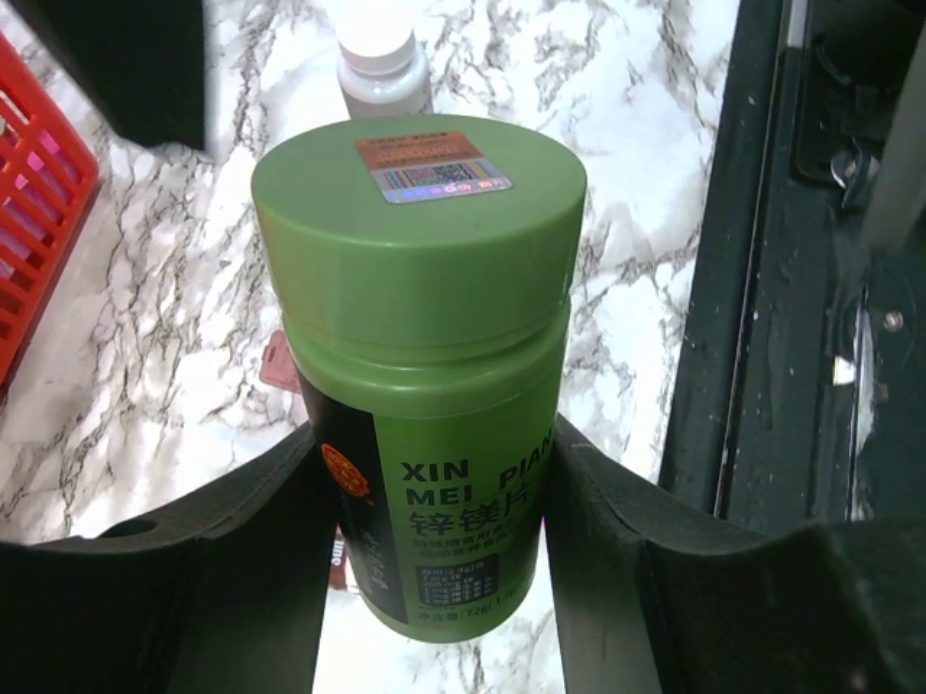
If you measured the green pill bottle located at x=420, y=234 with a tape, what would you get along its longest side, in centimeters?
My estimate is 10.5 centimeters.

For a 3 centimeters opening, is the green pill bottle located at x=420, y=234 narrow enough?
nope

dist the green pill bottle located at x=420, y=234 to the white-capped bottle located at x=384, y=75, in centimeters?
About 26.2 centimeters, straight-line.

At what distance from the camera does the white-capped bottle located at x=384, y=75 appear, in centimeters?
Depth: 29.2 centimeters.

